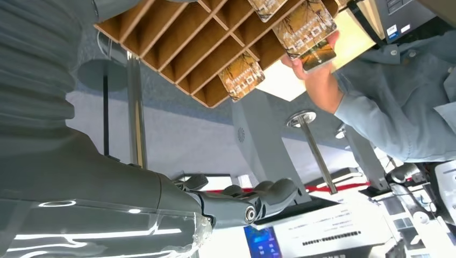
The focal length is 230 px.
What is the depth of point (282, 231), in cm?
599.9
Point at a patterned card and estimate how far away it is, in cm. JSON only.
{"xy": [241, 76], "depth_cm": 27.9}
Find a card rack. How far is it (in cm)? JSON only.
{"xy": [211, 33], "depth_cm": 25.8}
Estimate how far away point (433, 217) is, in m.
1.40
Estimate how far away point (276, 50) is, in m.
0.26
